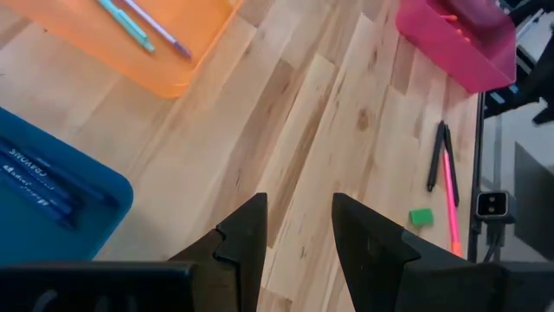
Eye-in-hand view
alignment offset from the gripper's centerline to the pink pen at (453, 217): right 26.8 centimetres and down 18.6 centimetres
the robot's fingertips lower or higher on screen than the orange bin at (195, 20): lower
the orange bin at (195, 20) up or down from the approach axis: up
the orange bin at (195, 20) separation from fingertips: 31.7 centimetres
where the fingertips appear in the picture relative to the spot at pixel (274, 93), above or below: below
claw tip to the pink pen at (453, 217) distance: 43.7 centimetres
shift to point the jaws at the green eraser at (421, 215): right 20.3 centimetres and down 16.6 centimetres
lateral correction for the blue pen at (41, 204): left
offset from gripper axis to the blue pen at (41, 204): left 20.5 centimetres and down 5.7 centimetres
